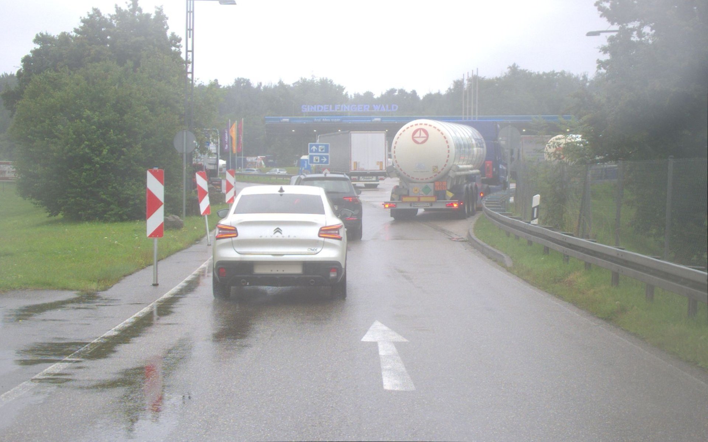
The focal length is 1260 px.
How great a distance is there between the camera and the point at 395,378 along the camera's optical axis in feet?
33.8

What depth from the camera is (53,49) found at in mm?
70814

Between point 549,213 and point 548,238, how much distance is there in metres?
0.50

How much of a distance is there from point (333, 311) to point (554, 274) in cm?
603

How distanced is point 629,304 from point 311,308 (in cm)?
401

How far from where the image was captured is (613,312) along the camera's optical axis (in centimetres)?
1544

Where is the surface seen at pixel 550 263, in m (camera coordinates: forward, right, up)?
(22.38, 3.53, -0.83)

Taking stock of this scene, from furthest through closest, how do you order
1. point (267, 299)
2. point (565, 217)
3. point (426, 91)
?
1. point (426, 91)
2. point (565, 217)
3. point (267, 299)

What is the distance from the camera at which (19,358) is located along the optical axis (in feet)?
27.8

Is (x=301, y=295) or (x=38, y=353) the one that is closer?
(x=38, y=353)

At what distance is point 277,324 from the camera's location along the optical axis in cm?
1543

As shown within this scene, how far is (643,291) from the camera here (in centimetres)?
1706

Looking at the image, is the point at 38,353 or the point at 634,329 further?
the point at 634,329

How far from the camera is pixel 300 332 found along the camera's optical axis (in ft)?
51.0

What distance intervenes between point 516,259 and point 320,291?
881 centimetres

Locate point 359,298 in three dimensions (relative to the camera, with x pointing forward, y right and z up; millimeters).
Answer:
(15860, 96, -1027)

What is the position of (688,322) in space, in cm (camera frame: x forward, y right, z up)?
(1381, 368, -115)

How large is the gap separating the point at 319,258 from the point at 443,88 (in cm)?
2558

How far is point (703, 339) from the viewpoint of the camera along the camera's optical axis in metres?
12.4

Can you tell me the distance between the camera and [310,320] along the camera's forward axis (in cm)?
1553

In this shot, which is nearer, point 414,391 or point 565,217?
point 414,391

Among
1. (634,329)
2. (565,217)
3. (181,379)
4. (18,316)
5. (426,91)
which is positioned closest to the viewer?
(18,316)

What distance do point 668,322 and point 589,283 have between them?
4.74 meters
